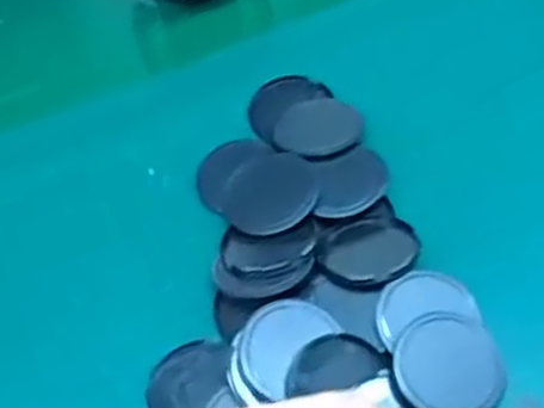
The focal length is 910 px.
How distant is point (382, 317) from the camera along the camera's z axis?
1.404 feet

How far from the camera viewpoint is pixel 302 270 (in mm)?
448

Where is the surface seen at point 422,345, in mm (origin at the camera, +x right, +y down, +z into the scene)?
(69, 64, 417)

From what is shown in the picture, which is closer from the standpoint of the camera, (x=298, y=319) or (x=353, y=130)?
(x=298, y=319)

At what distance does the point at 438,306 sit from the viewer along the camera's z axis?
42.6 centimetres

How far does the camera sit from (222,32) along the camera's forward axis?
0.675m

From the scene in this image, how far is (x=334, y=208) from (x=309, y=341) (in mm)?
82

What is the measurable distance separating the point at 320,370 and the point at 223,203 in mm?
118

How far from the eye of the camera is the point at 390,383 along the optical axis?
0.418m

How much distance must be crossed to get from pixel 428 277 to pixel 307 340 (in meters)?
0.066

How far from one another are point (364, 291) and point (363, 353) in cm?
3.4

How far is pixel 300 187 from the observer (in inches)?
19.14

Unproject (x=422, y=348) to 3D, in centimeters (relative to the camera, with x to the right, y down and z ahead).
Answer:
(6.9, 6.6, 41.6)

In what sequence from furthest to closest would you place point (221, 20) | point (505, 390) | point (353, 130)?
point (221, 20) → point (353, 130) → point (505, 390)

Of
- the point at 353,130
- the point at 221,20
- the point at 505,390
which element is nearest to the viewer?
the point at 505,390

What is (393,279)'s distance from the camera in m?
0.433

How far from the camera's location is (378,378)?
42.1cm

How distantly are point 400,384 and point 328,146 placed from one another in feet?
0.482

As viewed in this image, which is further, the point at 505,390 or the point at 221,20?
the point at 221,20

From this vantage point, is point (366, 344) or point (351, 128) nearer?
point (366, 344)

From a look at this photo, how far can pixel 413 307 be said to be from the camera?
1.397 ft

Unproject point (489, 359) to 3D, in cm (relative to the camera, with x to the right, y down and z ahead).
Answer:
(9.9, 7.1, 41.7)

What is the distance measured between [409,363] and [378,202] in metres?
0.099
